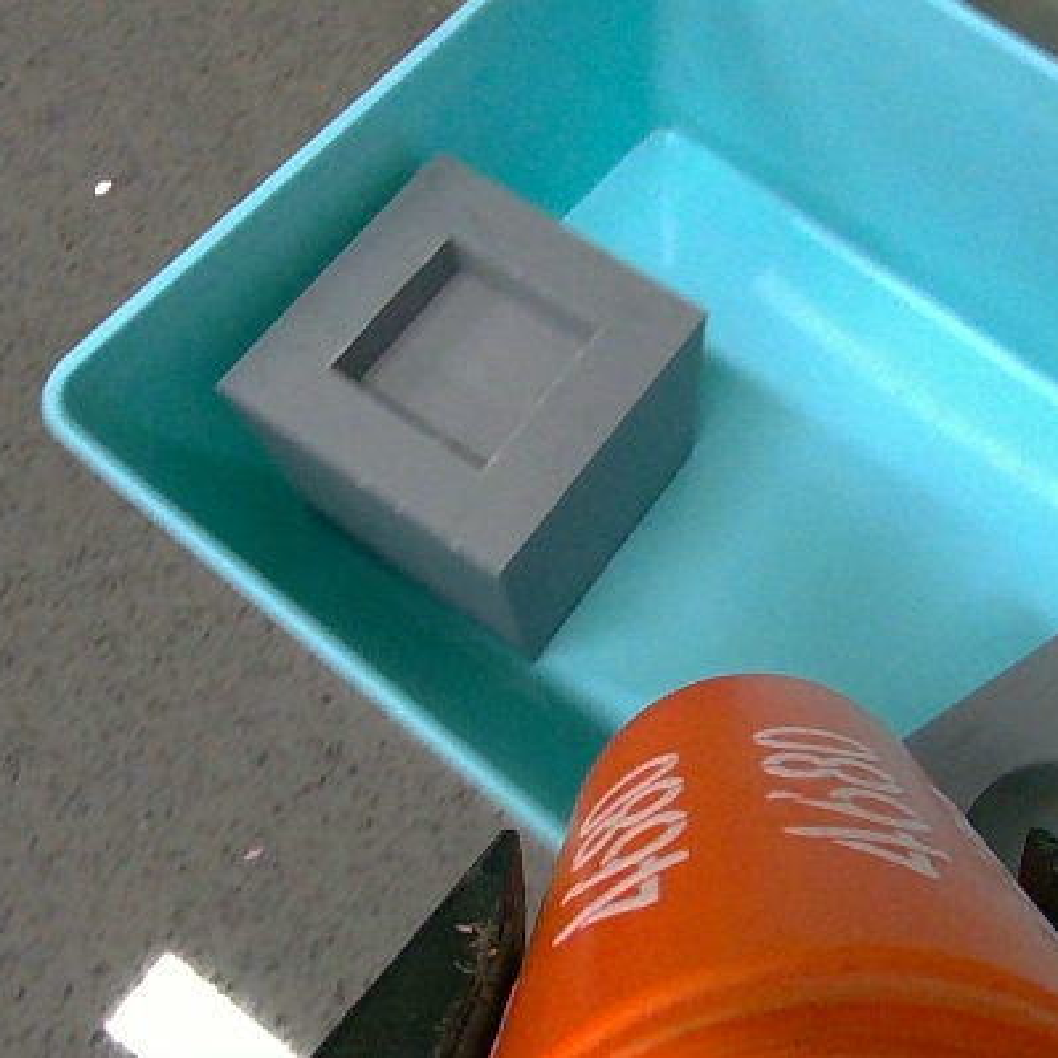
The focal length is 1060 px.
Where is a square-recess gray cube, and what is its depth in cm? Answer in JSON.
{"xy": [478, 391], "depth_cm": 27.7}
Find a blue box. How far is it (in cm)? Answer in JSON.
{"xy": [1043, 375], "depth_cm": 35.6}
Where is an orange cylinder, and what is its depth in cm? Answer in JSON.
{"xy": [802, 1024], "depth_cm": 5.7}
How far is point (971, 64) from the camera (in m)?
0.28
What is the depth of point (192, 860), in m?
0.31
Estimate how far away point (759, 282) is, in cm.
36.6
